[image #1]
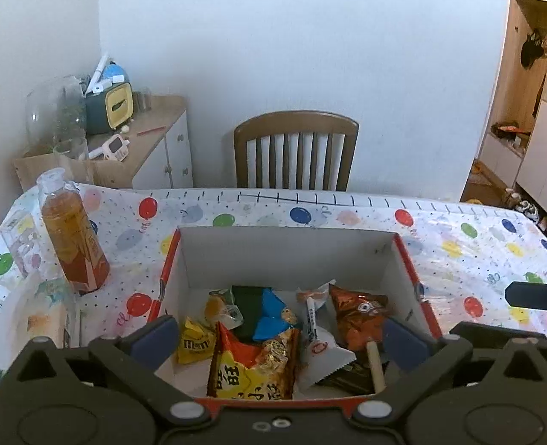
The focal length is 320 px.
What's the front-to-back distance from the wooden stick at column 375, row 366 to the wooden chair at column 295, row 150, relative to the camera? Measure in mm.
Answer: It's 828mm farther away.
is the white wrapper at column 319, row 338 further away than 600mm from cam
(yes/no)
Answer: No.
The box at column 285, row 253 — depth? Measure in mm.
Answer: I'd estimate 400mm.
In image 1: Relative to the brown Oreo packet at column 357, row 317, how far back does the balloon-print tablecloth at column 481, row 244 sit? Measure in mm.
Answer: Depth difference is 201mm.
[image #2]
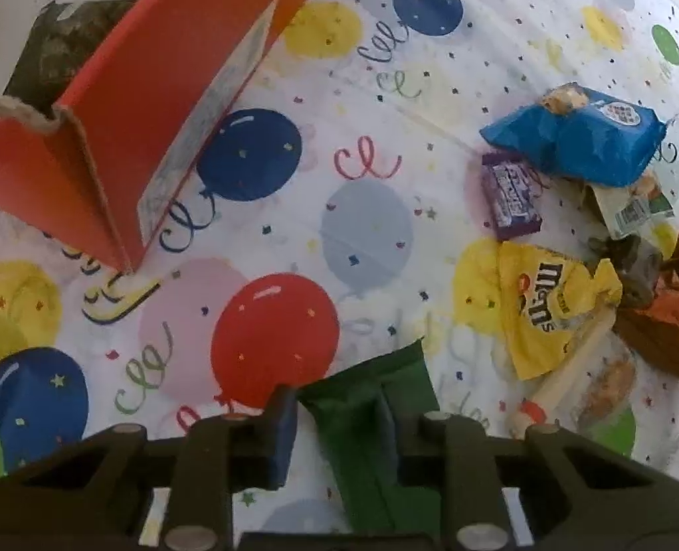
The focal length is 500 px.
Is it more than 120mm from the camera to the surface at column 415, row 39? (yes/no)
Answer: Yes.
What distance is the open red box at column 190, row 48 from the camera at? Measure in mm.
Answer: That's 107mm.
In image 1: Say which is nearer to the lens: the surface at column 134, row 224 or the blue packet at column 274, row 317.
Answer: The blue packet at column 274, row 317, I think.
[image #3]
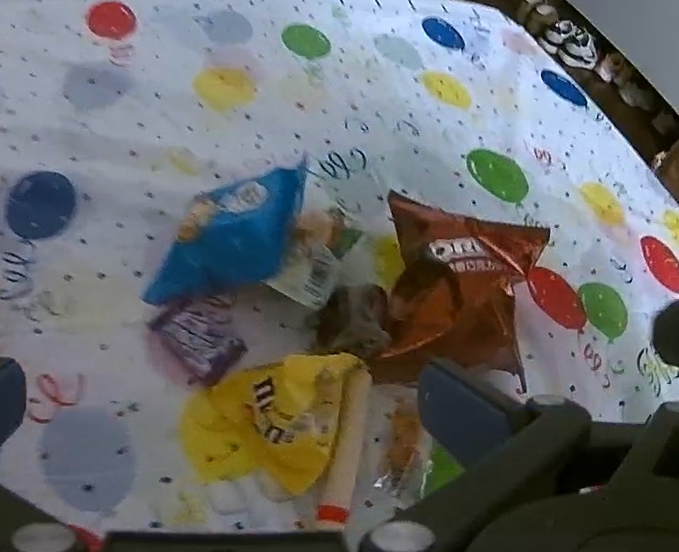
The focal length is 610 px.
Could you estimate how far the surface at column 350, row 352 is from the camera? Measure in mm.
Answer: Its depth is about 273mm.
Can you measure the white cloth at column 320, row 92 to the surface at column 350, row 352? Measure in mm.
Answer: approx 217mm
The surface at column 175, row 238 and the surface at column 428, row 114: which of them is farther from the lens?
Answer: I'd go with the surface at column 428, row 114.
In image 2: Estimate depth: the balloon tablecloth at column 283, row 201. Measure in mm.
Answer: The camera is 188mm from the balloon tablecloth at column 283, row 201.
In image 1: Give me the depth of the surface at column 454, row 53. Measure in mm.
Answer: Around 991mm.
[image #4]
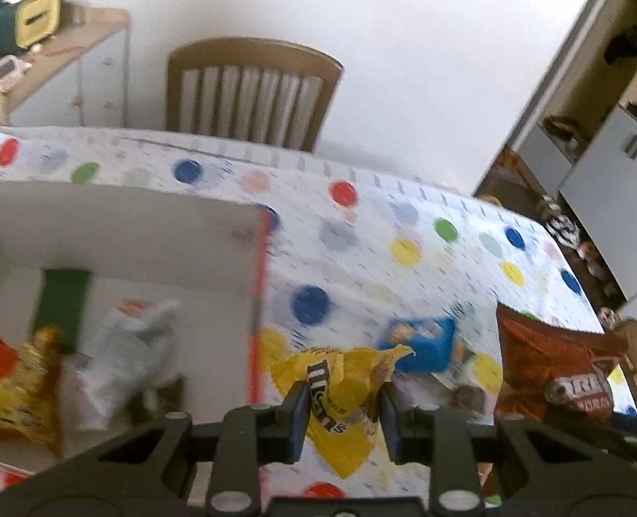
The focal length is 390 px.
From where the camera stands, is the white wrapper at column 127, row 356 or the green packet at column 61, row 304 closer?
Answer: The white wrapper is in front.
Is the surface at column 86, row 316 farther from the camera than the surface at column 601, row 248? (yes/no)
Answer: No.
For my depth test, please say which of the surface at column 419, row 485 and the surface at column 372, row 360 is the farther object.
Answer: The surface at column 419, row 485 is the more distant one.
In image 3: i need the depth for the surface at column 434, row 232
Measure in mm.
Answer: It's roughly 294mm from the lens.
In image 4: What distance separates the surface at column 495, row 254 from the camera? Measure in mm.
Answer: Approximately 524mm.
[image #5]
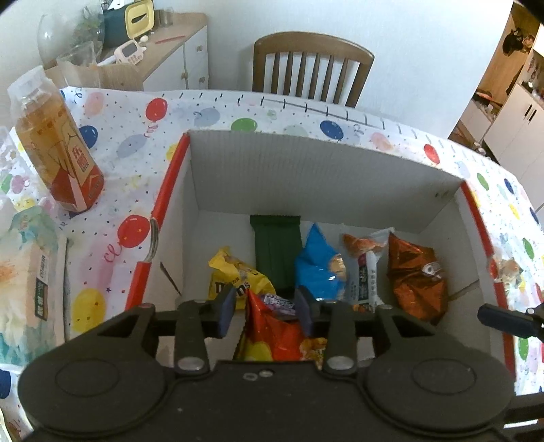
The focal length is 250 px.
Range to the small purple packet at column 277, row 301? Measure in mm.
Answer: I'd say 189mm.
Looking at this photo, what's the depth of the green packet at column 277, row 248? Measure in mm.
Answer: Roughly 249mm from the viewpoint.
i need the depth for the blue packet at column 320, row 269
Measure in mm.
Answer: That's 203mm.
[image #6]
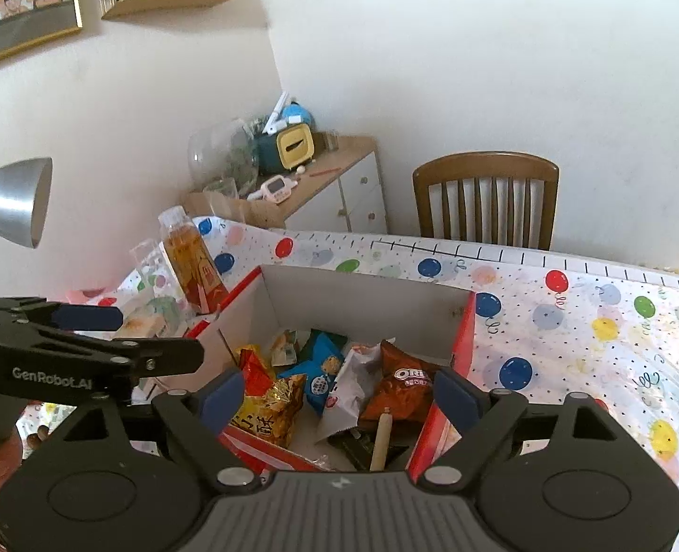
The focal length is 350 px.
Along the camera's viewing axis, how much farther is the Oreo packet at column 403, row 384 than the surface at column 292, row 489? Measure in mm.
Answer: The Oreo packet at column 403, row 384 is farther by 265mm.
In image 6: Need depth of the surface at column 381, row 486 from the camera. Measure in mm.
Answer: About 53mm from the camera.
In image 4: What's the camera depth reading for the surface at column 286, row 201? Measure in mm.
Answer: Roughly 477mm.
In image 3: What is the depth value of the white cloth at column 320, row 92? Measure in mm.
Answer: The camera is 415mm from the white cloth at column 320, row 92.
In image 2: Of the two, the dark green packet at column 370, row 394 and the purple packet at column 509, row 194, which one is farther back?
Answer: The purple packet is further.
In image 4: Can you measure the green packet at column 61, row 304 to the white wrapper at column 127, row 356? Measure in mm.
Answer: My estimate is 111mm.
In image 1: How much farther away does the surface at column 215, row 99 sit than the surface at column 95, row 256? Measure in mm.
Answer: Depth difference is 726mm.
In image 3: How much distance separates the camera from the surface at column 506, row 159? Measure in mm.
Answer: Around 422mm.
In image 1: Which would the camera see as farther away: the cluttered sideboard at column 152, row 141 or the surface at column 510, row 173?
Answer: The surface at column 510, row 173.
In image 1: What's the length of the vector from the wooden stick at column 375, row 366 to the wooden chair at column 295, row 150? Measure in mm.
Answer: Estimated: 924mm.
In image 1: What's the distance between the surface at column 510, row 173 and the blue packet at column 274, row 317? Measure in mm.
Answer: Roughly 2886mm in a straight line.
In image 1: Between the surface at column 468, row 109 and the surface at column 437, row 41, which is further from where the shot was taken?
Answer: It would be the surface at column 468, row 109.
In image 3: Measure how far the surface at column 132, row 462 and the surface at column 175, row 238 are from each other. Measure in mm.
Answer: Roughly 106mm in a straight line.
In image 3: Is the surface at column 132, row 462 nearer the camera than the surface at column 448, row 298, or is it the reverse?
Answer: The surface at column 132, row 462, I think.
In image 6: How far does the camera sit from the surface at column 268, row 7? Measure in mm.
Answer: The camera is 1034mm from the surface at column 268, row 7.
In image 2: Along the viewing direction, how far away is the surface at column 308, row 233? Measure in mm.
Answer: Depth: 187mm.
